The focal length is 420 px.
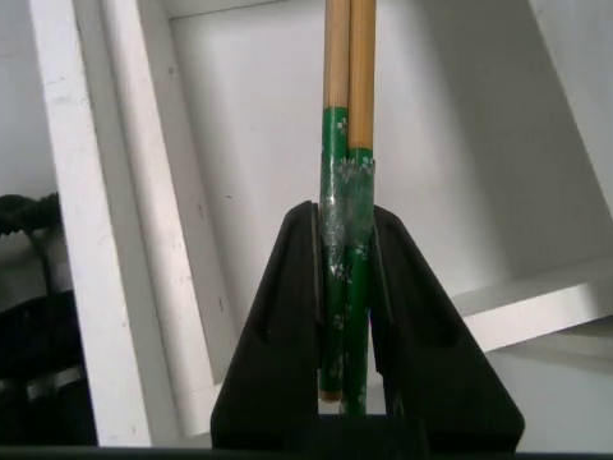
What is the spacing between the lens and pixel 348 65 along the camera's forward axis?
0.12m

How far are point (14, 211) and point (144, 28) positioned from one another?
36.4 cm

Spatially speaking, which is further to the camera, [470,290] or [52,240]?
[52,240]

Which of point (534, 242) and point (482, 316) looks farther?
point (534, 242)

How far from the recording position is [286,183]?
0.33 m

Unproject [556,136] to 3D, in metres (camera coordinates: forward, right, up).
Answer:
(0.371, 0.227, 0.085)

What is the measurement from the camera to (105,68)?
20.5 cm

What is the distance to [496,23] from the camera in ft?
1.29

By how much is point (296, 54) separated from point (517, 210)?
9.09 inches

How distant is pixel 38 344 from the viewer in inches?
18.89

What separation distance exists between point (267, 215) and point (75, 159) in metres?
0.17

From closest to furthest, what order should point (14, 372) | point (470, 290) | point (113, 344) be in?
1. point (113, 344)
2. point (470, 290)
3. point (14, 372)

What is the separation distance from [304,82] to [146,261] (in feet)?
0.69

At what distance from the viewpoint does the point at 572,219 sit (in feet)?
1.17

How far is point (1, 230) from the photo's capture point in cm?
47.1

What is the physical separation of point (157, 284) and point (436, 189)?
0.790 feet

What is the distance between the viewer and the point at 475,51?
15.05 inches

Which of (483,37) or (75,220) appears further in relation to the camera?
(483,37)

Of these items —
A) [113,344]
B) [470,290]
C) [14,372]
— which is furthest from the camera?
[14,372]

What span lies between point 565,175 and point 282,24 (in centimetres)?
28.1

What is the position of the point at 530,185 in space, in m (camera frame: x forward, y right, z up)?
(0.360, 0.197, 0.039)

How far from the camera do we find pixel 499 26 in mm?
392

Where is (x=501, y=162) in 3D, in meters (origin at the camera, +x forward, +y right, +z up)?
(0.361, 0.171, 0.059)
